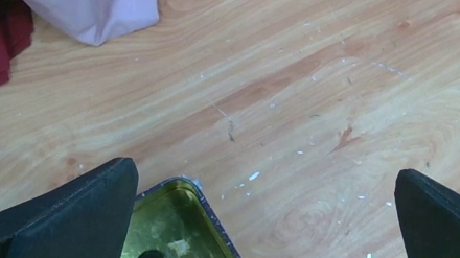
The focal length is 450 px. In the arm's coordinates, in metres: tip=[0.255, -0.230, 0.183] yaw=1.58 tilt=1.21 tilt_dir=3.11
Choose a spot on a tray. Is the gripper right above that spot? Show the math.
Tray: at (205, 243)
Spot straight below the gripper: (234, 224)
Offset right in the picture ≈ -0.018 m
Offset up in the picture ≈ -0.014 m
Picture right, in the arm's axes = (cos(yaw), sin(yaw)) = (cos(1.58), sin(1.58)) = (-0.009, 1.000)
Picture up, in the arm's axes = (-sin(yaw), cos(yaw)) = (-1.000, -0.009)
Move = offset right · picture right + offset up · picture up = -0.018 · (-0.009, 1.000) + (-0.014) · (-1.000, -0.009) = (0.014, -0.018) m
Goal = tip + move = (0.255, -0.230) + (0.014, -0.018) = (0.269, -0.248) m
Distance to move = √(0.014² + (-0.018)²) = 0.023 m
Lined up (within 0.02 m)? 0.023 ≥ 0.02, so no
